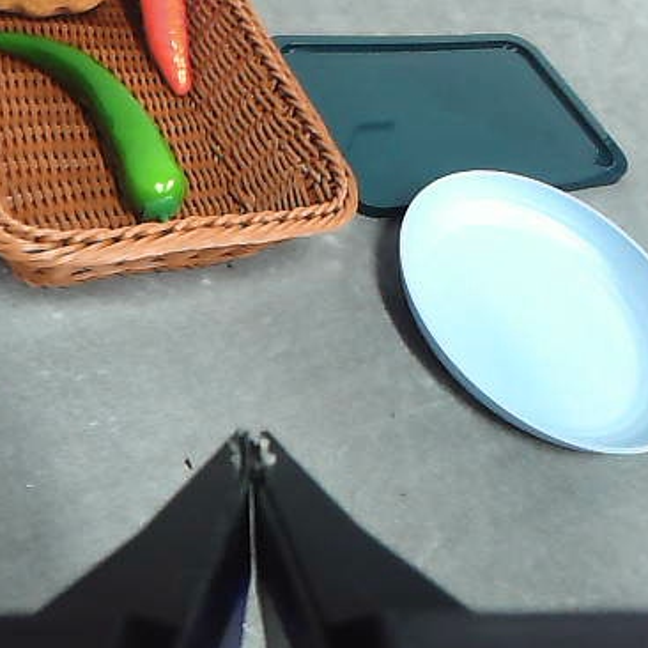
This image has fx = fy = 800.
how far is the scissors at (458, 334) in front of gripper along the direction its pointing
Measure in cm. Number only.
not in frame
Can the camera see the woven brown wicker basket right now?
yes
